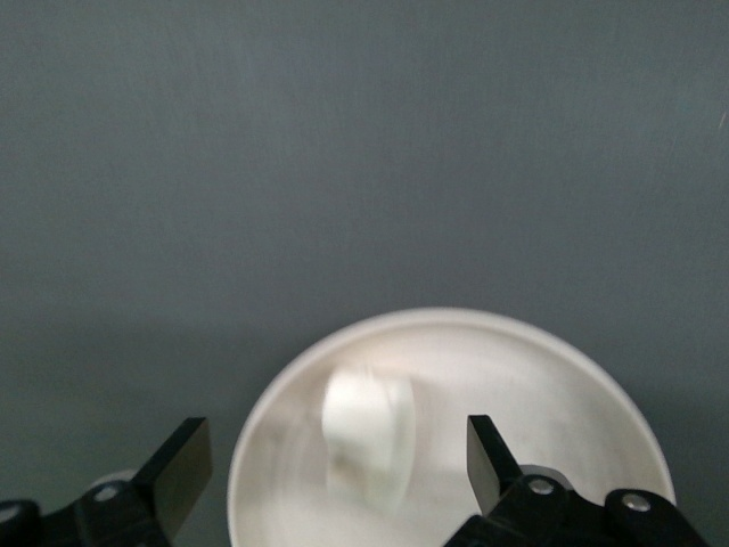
If I'm looking through this camera, how far away is the small off-white rounded bun at 367,430? Roughly is fine. Use a full sentence. From the viewpoint of this photo, the small off-white rounded bun at 367,430 is 0.21 m away.
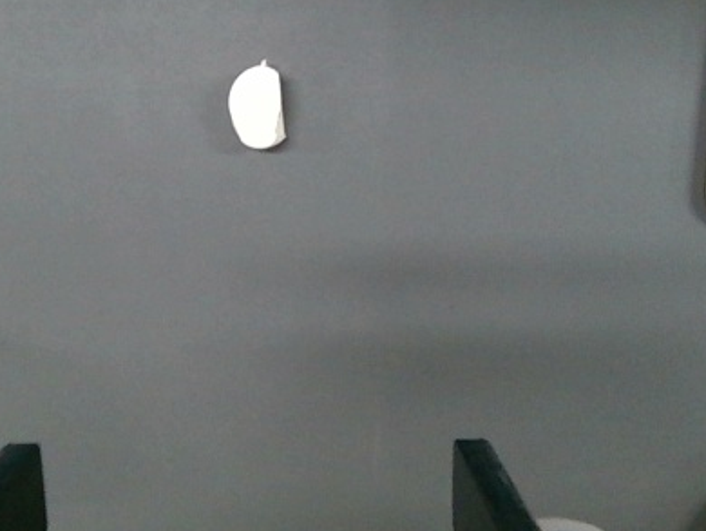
If I'm looking through this camera, how far away is the bun at 257,106? Roughly is fine. Use a full sentence. From the viewpoint of this photo, the bun at 257,106 is 0.53 m away.
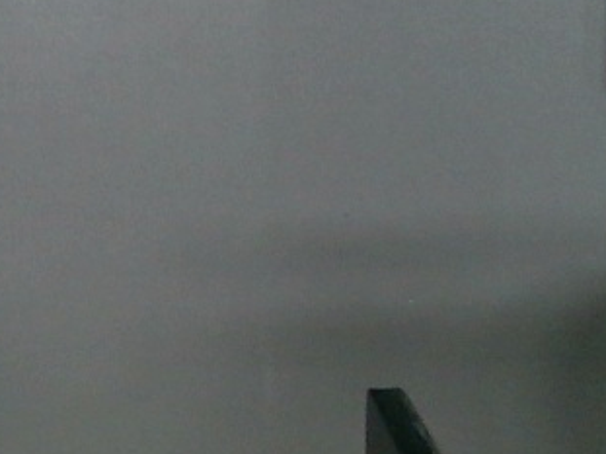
If I'm looking through this camera, how far away is pixel 536,419? Roughly is fine. Use a full sentence. From the viewpoint of this photo, pixel 536,419 is 0.64 m away.
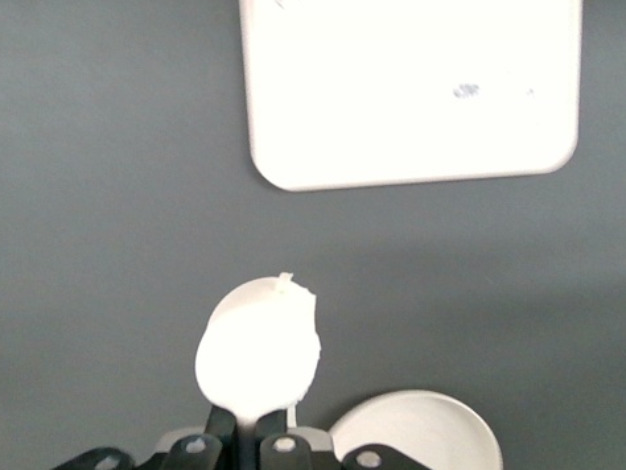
If I'm looking through this camera, how far away is the bun at 256,350? Roughly is fine. Use a full sentence. From the viewpoint of this photo, the bun at 256,350 is 0.14 m away.
